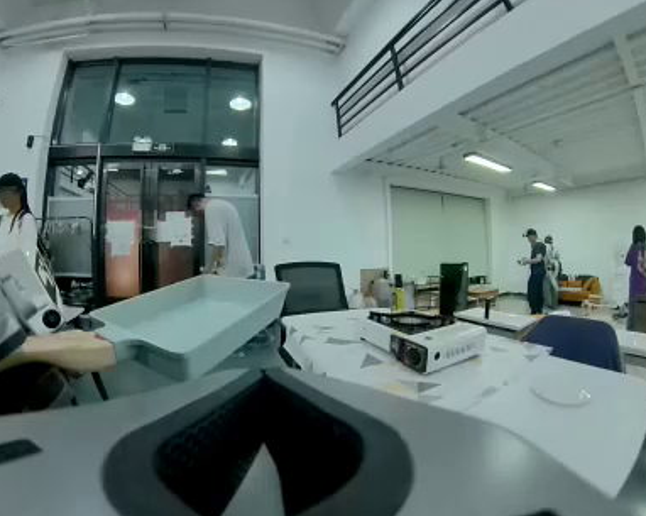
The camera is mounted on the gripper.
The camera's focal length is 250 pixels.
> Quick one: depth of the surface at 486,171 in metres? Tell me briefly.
4.70m, roughly.
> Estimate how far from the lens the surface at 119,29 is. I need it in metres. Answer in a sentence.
That's 2.30m.
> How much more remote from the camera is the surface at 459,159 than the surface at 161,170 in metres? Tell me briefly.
Close to 0.98m.
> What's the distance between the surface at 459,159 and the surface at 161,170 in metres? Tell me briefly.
Roughly 4.89m in a straight line.
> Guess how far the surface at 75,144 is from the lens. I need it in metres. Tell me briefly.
2.54m.
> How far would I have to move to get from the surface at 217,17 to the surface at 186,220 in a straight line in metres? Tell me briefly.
Approximately 3.26m.
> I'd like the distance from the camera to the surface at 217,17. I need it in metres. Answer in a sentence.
That's 2.75m.
